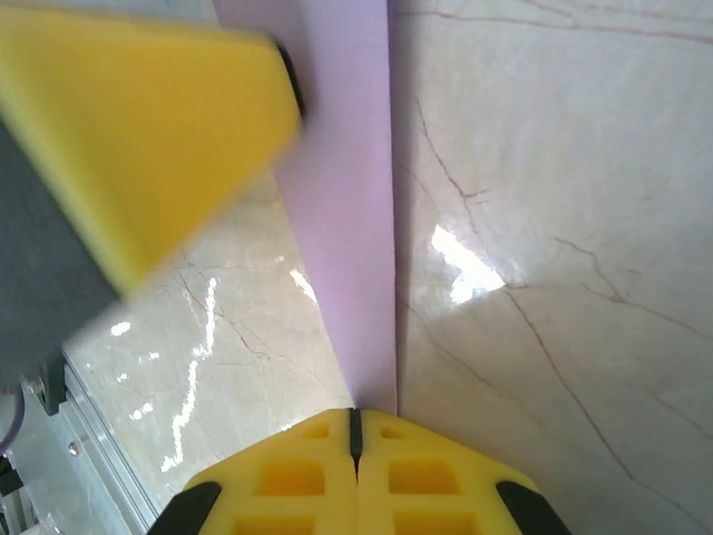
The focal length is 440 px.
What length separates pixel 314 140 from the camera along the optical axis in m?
0.08

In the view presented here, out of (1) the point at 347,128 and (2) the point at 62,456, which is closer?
(1) the point at 347,128

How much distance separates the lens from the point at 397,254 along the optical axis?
7.6cm

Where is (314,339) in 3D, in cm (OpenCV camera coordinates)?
(-0.8, 1.6, 9.7)

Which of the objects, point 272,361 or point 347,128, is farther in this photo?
point 272,361

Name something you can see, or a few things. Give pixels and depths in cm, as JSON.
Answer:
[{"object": "paper", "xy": [347, 223], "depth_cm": 8.1}]

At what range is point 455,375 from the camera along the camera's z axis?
7.5 cm

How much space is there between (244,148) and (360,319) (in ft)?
0.13

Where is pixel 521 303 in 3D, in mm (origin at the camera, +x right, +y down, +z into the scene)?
(25, 5, 63)

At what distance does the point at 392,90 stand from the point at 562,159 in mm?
28

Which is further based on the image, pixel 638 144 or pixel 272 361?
pixel 272 361

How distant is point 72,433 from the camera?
0.30 m

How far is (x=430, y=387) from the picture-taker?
7.9cm

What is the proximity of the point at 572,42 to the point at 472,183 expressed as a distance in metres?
0.02

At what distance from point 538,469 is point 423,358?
2.5cm

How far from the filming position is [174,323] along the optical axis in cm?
14.5

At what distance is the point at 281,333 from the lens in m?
0.10

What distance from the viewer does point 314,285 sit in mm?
92
